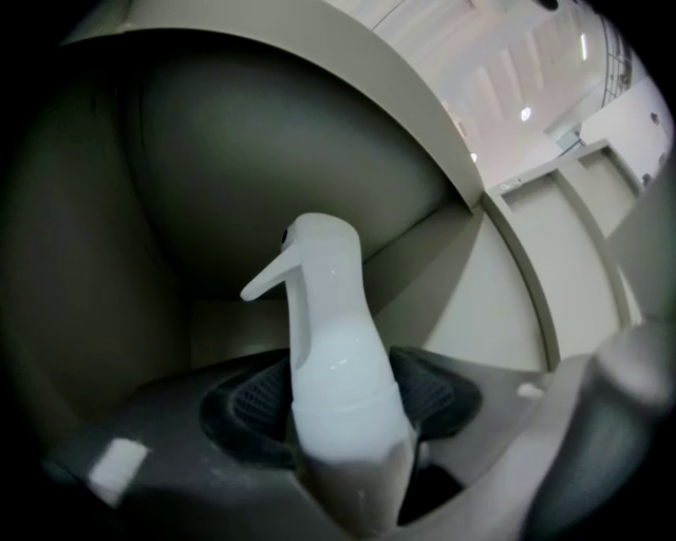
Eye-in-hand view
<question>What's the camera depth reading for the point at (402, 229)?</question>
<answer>18.2 centimeters</answer>
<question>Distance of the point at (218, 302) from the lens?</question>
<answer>27.9 centimeters</answer>
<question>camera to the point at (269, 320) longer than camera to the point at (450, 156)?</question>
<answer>yes</answer>
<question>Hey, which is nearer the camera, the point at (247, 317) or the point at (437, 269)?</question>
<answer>the point at (437, 269)</answer>
